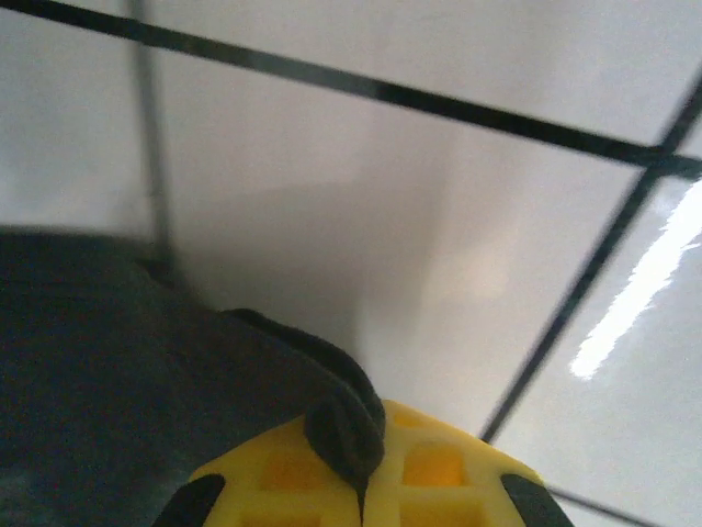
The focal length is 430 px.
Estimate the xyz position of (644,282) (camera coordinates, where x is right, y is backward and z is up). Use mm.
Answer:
(59, -86, -3)

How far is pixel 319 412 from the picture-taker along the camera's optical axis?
84mm

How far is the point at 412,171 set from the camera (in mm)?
87

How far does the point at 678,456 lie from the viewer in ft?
0.356

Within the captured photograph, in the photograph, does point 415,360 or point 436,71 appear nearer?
point 436,71

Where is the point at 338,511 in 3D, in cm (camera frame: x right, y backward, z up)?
(-0.2, -5.5, -3.1)

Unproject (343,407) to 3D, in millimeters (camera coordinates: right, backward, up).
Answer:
(-1, -85, -27)

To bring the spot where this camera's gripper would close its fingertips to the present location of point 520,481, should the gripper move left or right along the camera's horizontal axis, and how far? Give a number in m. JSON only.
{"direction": "right", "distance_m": 0.022}

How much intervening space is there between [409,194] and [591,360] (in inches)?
2.28

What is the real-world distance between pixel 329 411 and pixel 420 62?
6.7 cm

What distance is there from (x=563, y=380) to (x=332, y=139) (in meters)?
0.079

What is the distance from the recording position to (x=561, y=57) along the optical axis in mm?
70

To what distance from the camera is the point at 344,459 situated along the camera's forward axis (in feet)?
0.219

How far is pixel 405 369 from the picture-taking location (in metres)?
0.118

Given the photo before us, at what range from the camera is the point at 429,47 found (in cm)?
7.4

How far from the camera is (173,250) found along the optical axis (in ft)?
0.387

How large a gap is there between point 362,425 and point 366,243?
1.59 inches

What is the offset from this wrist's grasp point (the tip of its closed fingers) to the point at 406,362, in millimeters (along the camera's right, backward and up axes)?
(13, -24, 9)

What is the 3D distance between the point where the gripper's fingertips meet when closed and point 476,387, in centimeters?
3.8

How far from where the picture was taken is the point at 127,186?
0.110 m

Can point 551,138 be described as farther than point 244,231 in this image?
No

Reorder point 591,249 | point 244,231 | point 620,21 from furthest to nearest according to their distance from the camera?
1. point 244,231
2. point 591,249
3. point 620,21

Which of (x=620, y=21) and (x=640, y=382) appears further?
(x=640, y=382)

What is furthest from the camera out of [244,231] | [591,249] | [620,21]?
[244,231]

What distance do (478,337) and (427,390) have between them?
0.025m

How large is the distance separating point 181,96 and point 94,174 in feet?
0.122

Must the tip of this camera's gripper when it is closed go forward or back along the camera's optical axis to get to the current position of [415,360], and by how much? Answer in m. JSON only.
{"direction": "forward", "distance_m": 0.023}
